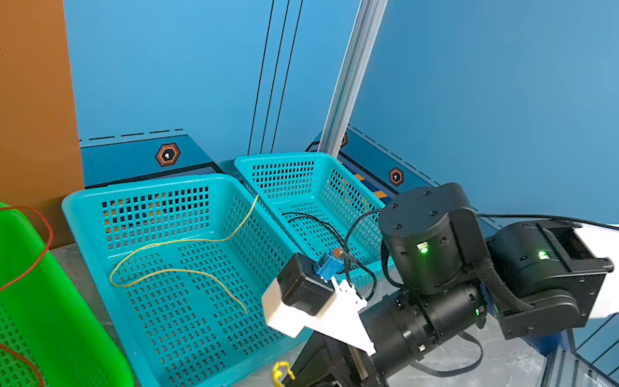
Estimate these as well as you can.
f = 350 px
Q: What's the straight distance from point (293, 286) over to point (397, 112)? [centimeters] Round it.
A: 70
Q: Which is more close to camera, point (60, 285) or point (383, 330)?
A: point (383, 330)
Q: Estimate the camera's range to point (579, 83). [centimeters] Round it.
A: 59
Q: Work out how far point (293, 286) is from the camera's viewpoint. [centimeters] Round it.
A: 23
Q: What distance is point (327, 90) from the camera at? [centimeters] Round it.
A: 90
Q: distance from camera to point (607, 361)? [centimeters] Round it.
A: 62
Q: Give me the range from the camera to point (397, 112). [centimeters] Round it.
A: 85
